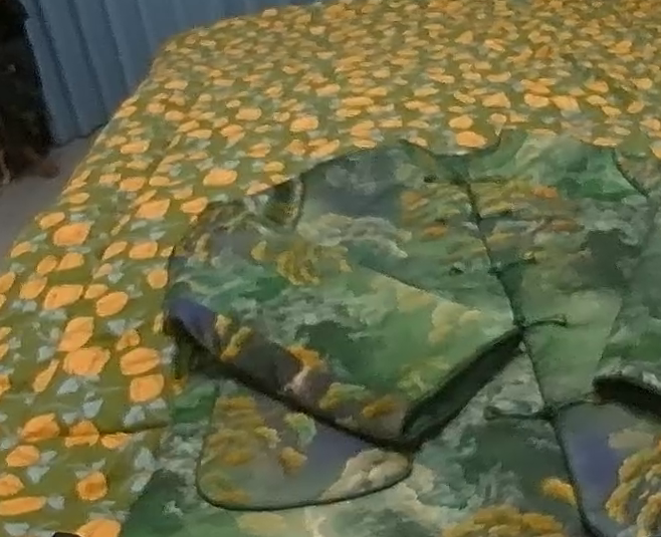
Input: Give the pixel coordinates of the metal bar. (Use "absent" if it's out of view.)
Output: absent
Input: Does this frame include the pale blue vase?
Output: nope
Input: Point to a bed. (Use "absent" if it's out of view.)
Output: (564,102)
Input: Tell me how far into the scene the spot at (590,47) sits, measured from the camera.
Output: ~1.181 metres
